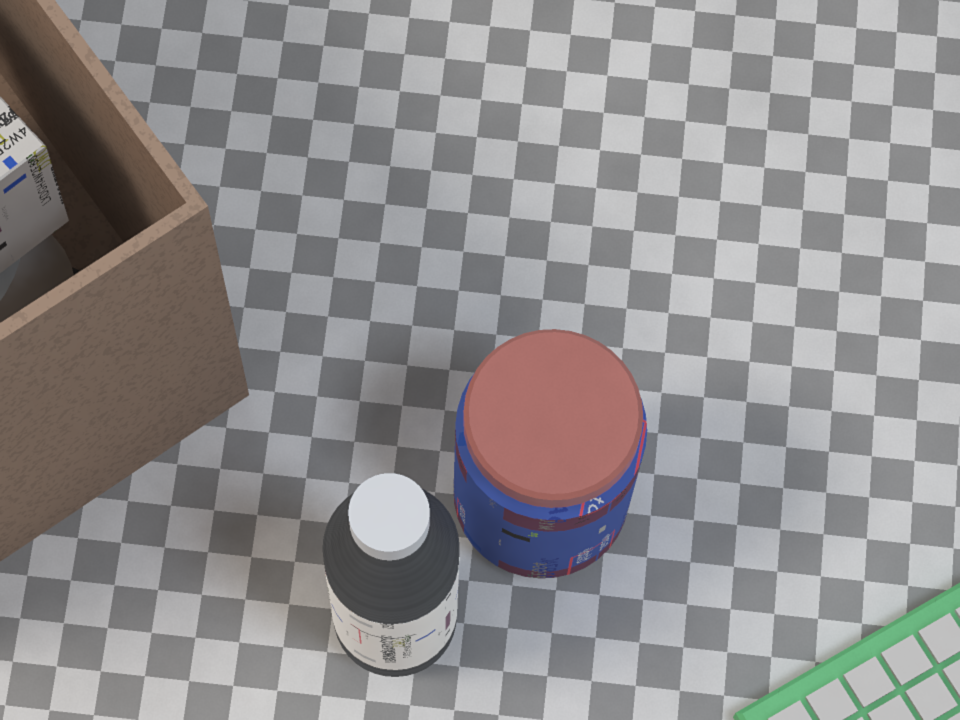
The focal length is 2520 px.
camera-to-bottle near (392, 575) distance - 952 mm.
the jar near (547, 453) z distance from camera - 988 mm.
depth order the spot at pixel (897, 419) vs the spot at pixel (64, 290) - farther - The spot at pixel (897, 419).
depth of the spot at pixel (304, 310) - 1135 mm.
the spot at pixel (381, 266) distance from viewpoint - 1142 mm.
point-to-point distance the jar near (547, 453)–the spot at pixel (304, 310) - 190 mm.
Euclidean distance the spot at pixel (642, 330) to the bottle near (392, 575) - 232 mm.
